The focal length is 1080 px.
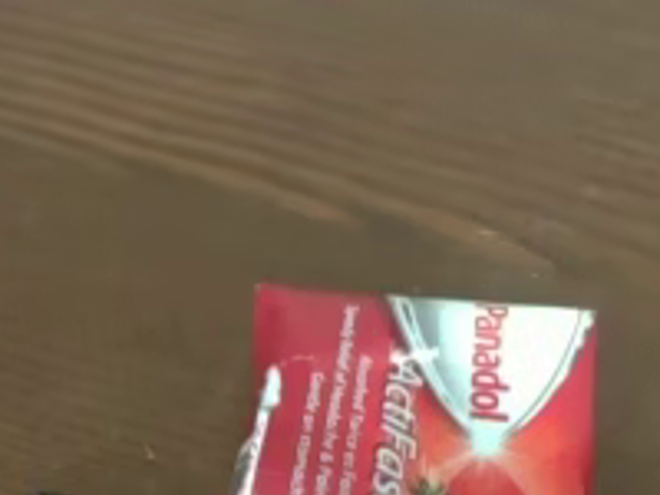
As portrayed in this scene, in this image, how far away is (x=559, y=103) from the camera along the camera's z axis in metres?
0.383

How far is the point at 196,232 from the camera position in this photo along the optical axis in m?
0.341

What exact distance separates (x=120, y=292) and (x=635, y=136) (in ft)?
0.584

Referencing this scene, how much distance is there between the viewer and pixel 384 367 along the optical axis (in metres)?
0.258

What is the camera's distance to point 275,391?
25.4 centimetres

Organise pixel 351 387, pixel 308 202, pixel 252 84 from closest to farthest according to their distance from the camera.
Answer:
pixel 351 387, pixel 308 202, pixel 252 84

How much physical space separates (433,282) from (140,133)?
0.114 metres

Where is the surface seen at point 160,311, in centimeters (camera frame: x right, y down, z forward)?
(-4.5, 1.7, 31.9)

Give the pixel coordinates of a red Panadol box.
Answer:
(407, 460)

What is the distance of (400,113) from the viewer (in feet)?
1.245

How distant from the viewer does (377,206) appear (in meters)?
0.347

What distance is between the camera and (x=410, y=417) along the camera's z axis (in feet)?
0.819

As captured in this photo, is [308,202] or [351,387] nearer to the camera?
[351,387]

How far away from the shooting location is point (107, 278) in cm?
32.9

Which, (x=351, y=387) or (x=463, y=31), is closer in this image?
(x=351, y=387)

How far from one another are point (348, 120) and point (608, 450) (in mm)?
153

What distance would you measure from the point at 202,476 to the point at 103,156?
12.6cm

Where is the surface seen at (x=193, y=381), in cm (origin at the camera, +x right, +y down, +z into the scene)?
(-3.4, 3.5, 30.2)
